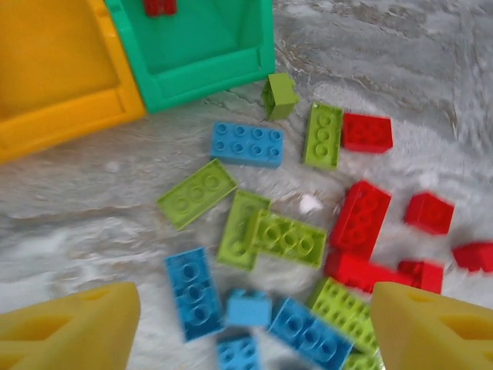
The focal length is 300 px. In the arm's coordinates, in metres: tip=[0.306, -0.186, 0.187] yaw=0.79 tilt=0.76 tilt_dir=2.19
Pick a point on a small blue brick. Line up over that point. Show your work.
Small blue brick: pixel (248, 308)
Where the gripper would land: (221, 286)
Gap right in the image ≈ 0.018 m
Gap up in the image ≈ -0.015 m
Image right, in the arm's axes = (cos(yaw), sin(yaw)) = (cos(0.79), sin(0.79)) = (0.704, 0.710)
Image up, in the arm's axes = (-sin(yaw), cos(yaw)) = (-0.710, 0.704)
Move = gap right × image right + gap up × image up = 0.018 × (0.704, 0.710) + (-0.015) × (-0.710, 0.704) = (0.023, 0.002) m
Target = tip + move = (0.306, -0.186) + (0.023, 0.002) = (0.329, -0.184) m
Distance to move = √(0.023² + 0.002²) = 0.023 m
Already lined up (within 0.02 m)? 0.023 ≥ 0.02, so no
